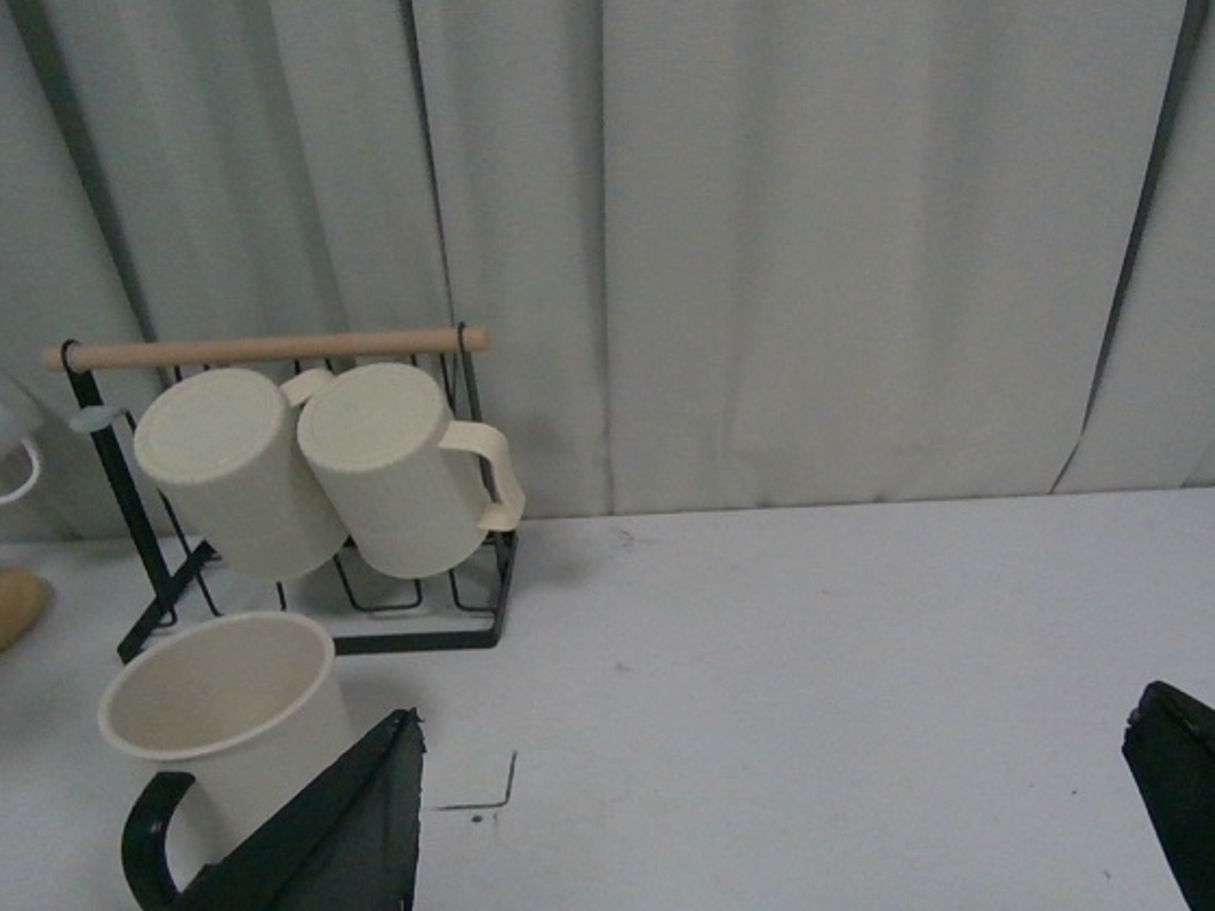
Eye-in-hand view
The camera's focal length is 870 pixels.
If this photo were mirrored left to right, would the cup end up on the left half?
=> No
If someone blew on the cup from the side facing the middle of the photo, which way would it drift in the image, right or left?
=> Left
